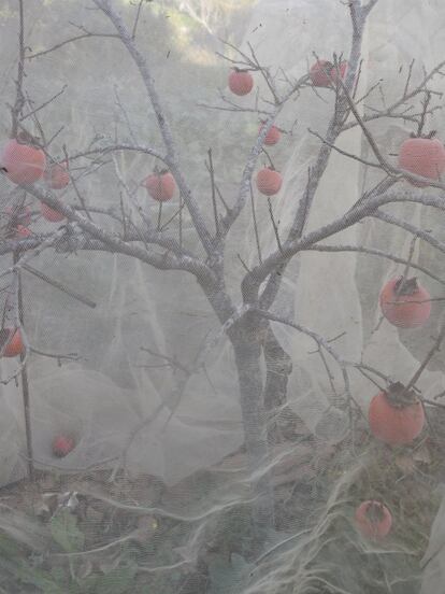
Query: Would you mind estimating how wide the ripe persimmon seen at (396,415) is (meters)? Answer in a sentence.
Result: The ripe persimmon seen at (396,415) is roughly 0.09 m across.
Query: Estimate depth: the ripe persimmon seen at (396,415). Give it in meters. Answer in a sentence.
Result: Measured from the camera, the ripe persimmon seen at (396,415) is 1.43 m away.
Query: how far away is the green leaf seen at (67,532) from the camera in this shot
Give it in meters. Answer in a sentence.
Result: The green leaf seen at (67,532) has a depth from the camera of 1.58 m.
